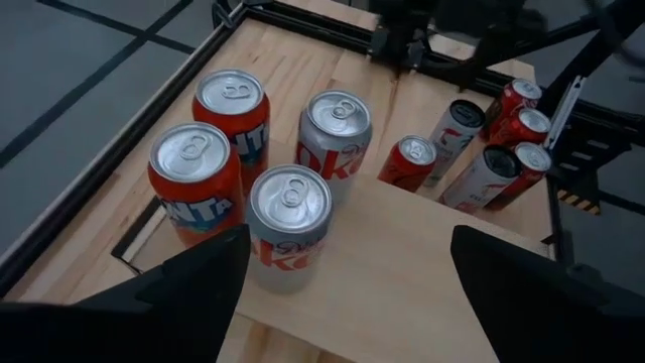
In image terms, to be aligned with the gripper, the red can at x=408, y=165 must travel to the left.
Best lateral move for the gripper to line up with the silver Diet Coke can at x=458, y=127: right.
